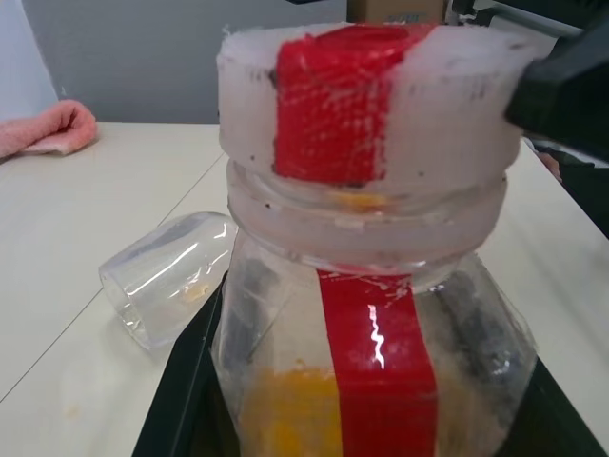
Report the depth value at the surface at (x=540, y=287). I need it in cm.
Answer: That's 26.5 centimetres.
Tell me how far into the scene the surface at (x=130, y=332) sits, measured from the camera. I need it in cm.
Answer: Depth: 23.3 centimetres.
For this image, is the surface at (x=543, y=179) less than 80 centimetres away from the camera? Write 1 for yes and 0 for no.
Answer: 1
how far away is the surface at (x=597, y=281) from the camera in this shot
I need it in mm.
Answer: Depth: 267 millimetres.
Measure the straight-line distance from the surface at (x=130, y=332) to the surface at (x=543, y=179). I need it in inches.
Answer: About 16.9 inches, straight-line.
